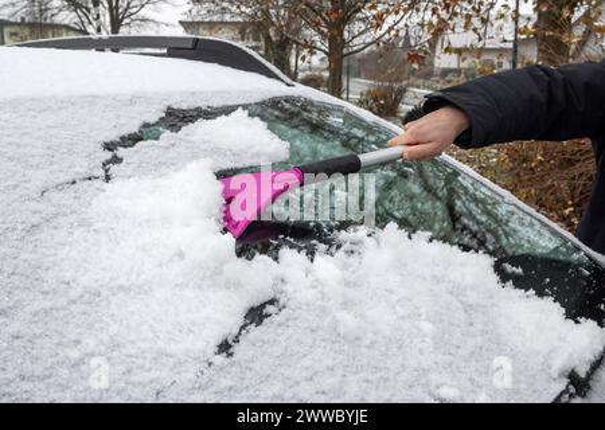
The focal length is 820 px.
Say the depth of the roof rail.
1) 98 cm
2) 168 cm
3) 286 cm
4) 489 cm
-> 3
